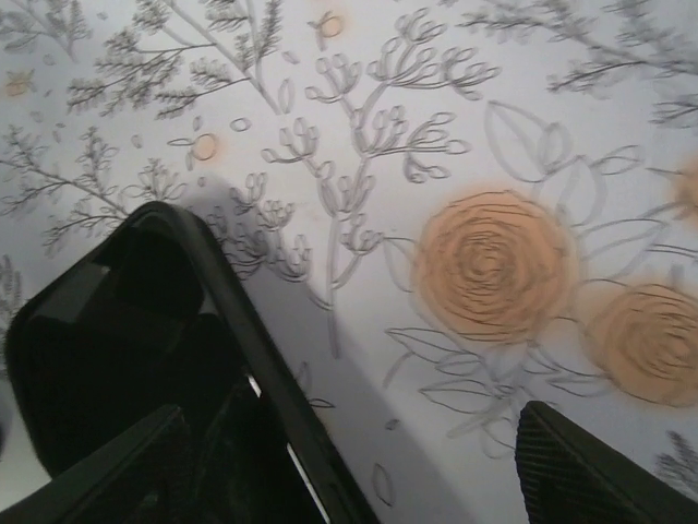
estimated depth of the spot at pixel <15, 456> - 0.150 m
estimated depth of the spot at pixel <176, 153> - 0.154 m
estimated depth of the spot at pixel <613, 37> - 0.121 m
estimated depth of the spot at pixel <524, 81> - 0.125 m
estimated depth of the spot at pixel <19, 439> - 0.151 m
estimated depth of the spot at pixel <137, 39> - 0.169 m
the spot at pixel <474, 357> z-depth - 0.116 m
